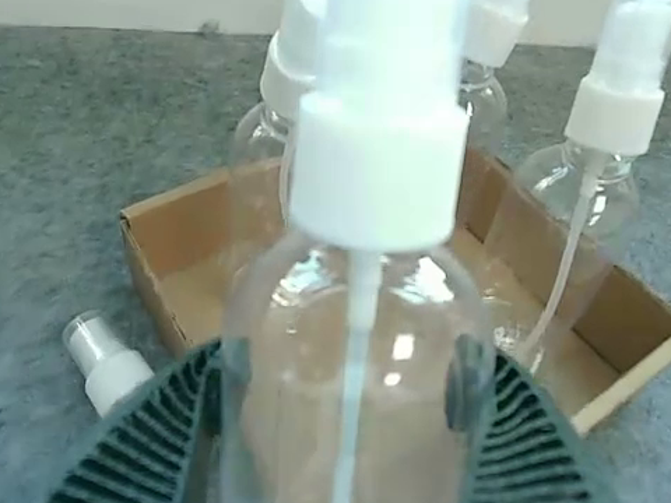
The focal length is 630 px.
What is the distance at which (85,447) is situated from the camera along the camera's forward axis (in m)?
0.088

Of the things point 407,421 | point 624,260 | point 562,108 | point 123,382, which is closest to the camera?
point 407,421

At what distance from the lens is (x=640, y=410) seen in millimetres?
251

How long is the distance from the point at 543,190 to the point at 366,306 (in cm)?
12.7

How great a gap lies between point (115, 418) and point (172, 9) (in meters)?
0.325

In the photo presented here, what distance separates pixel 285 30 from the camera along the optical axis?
0.155 m

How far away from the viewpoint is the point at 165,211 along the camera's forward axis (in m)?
0.234

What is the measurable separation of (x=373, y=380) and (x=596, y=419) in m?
0.138

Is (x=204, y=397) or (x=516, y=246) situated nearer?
(x=204, y=397)

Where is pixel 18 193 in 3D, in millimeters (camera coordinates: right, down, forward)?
(-144, -26, 283)

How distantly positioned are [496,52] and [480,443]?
0.139 m

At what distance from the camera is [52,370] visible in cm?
23.1

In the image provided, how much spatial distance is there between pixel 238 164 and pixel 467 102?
3.13 inches

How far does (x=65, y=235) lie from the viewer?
271mm

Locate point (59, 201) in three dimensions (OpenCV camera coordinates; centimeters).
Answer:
(-12.5, -2.3, 28.2)

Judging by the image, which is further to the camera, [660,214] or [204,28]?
[204,28]

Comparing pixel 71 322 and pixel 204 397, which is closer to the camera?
pixel 204 397

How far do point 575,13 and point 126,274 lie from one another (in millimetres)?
313

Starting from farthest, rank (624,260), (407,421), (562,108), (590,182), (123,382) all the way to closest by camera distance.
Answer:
(562,108), (624,260), (123,382), (590,182), (407,421)

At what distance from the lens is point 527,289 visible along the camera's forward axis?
0.709ft

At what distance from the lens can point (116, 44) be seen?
0.359 metres

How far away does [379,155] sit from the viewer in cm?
8.2

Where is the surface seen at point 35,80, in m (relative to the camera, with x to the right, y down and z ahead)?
(-0.161, -0.092, 0.332)
